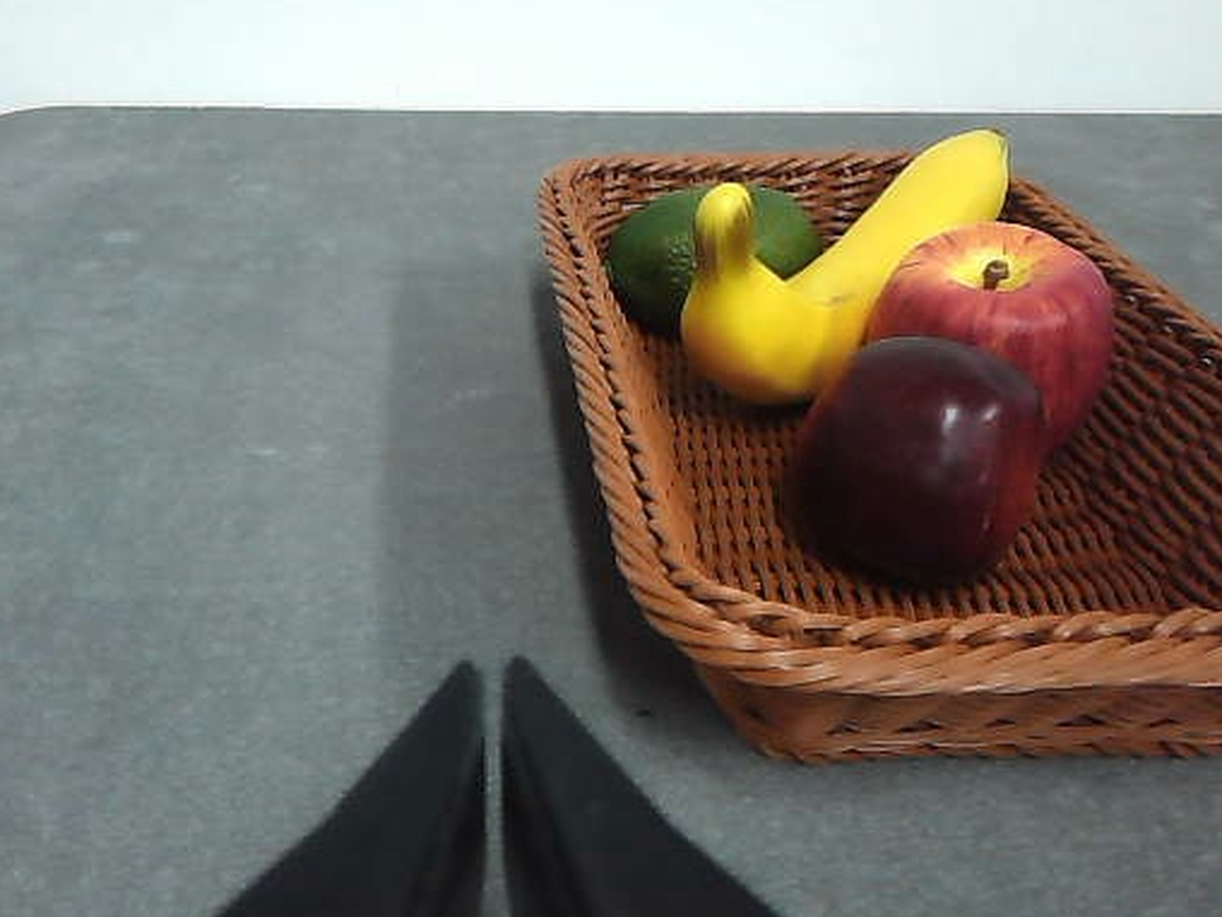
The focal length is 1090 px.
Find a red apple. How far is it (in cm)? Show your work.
Pixel: (992, 309)
Opposite edges: (910, 255), (1104, 380)
Apparent span = sqrt((1104 - 910)**2 + (380 - 255)**2) = 231 px
True span ~ 6.6 cm
Depth = focal length * true span / apparent span = 1090 * 6.6 / 231 = 31.1 cm
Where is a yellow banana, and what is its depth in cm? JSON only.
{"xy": [838, 275], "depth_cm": 36.6}
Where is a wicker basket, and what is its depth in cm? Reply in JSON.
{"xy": [672, 552], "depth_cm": 23.0}
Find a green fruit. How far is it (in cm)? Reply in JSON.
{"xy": [657, 249], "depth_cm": 40.4}
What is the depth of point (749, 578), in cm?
30.7
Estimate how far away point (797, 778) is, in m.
0.260
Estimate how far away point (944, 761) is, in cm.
26.6
